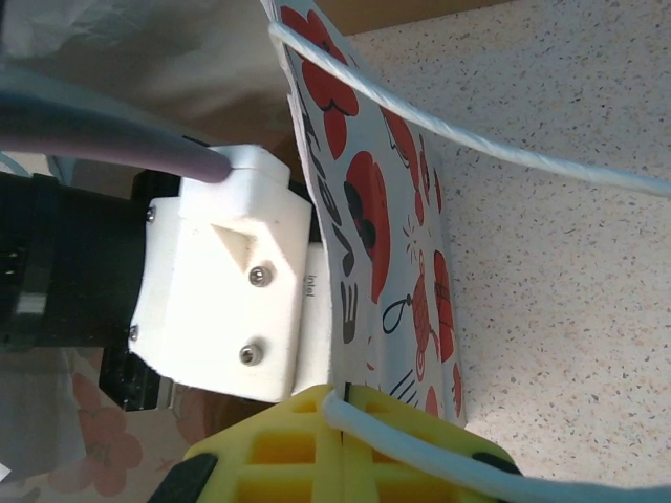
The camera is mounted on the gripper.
In camera coordinates, the point at (363, 116) has a depth of 14.7 cm.
The distance from the camera to the point at (298, 447) is 7.1 cm.
For the point at (133, 355) versus the point at (50, 224), the deeper object is the point at (133, 355).
The vector from the point at (298, 447) to the point at (521, 52) has a length of 33.6 cm.
